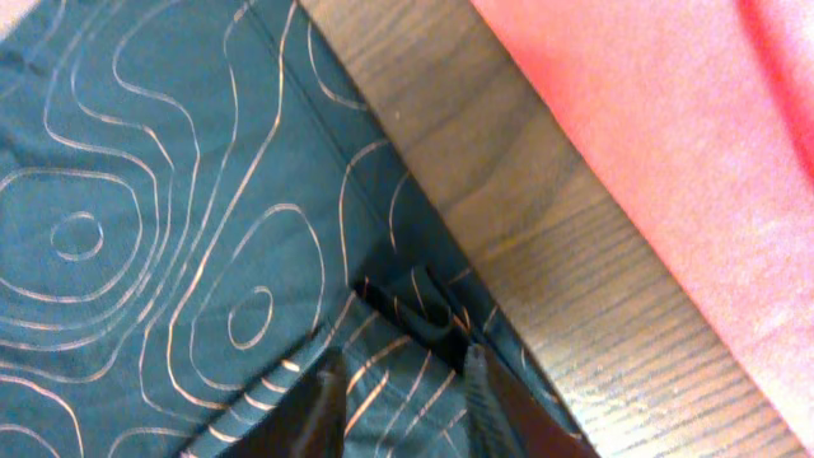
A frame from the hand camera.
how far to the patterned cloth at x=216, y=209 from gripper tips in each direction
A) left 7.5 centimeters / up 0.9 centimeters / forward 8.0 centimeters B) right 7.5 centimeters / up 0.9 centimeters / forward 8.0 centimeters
A)
